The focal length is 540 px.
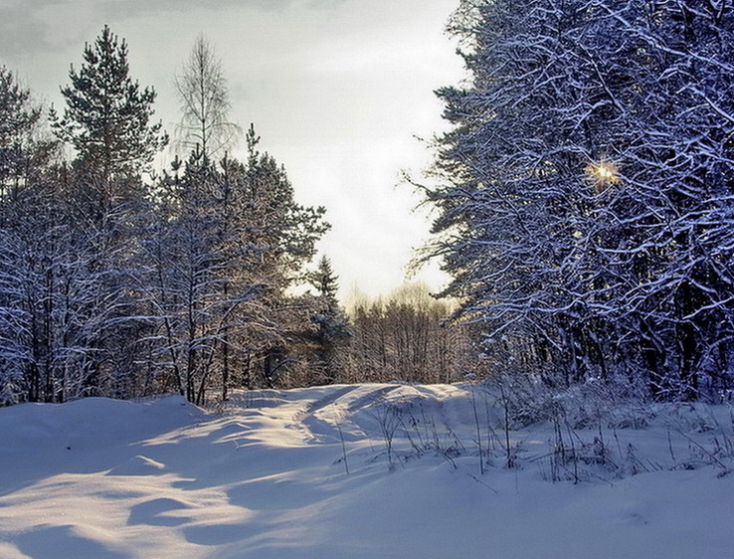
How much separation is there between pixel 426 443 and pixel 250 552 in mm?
3394

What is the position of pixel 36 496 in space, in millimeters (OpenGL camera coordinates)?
(-3119, -2050, -5055)

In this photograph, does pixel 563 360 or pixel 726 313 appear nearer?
pixel 726 313

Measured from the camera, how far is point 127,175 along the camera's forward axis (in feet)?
66.8

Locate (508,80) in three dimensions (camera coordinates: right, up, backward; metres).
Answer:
(2.51, 3.53, -9.73)

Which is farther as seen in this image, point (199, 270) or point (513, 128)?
point (199, 270)

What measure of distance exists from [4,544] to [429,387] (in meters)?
13.4

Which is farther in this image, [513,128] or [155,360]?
[155,360]

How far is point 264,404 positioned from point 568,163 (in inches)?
394

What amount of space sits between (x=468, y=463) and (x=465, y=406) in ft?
24.8

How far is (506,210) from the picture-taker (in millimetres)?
9853

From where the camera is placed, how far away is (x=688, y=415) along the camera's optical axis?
253 inches

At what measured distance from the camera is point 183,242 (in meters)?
14.1

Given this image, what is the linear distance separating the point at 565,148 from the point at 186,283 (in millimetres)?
9783

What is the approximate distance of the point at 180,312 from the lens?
1401cm

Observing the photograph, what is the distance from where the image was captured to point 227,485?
558 cm

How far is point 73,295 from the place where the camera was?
13.7 metres

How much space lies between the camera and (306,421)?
11241 millimetres

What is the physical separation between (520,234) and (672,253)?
2.53 metres

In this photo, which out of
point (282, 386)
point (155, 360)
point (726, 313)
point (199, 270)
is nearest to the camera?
point (726, 313)

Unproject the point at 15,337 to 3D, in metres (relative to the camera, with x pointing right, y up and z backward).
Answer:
(-9.33, -1.55, -14.27)

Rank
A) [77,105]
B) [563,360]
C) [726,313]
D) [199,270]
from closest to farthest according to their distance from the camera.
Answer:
[726,313], [563,360], [199,270], [77,105]

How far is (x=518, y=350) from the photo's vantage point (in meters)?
13.9
